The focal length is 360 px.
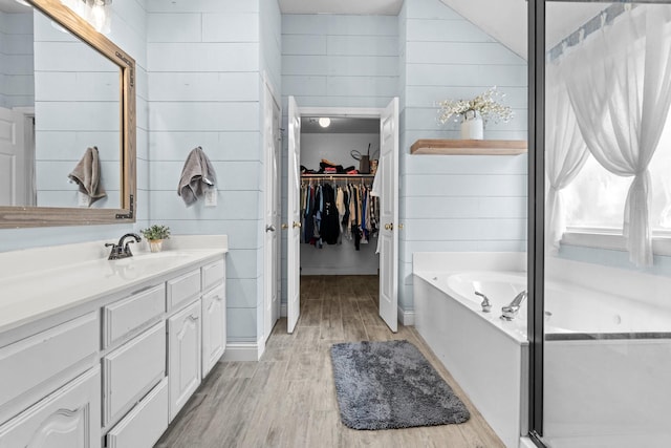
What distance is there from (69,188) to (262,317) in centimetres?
148

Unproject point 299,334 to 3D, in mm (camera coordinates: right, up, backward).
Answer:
(-308, -937, -3064)

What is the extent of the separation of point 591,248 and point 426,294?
1791 millimetres

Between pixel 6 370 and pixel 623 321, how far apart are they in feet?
5.16

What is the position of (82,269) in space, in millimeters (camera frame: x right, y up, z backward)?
(-1122, -200, -1595)

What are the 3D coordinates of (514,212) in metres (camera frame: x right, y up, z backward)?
(1.66, 0.11, -3.34)

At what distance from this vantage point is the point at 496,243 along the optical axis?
334cm

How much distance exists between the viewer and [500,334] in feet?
5.52

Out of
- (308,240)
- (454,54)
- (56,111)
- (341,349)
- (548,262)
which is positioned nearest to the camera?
(548,262)

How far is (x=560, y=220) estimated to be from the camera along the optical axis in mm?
1363

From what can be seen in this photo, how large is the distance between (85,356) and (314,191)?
4569mm

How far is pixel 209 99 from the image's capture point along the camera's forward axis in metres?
2.47

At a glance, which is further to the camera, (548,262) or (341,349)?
(341,349)

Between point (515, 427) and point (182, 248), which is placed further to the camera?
point (182, 248)

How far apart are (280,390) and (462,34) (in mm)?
3323

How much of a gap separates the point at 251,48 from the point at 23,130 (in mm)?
1460

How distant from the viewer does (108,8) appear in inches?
75.9

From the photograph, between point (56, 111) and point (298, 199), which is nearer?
point (56, 111)

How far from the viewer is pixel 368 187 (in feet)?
18.2

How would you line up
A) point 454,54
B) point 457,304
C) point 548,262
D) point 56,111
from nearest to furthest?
point 548,262, point 56,111, point 457,304, point 454,54

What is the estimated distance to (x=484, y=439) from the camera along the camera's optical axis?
1648mm

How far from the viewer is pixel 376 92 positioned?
359 cm

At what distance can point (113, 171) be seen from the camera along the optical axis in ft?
6.78
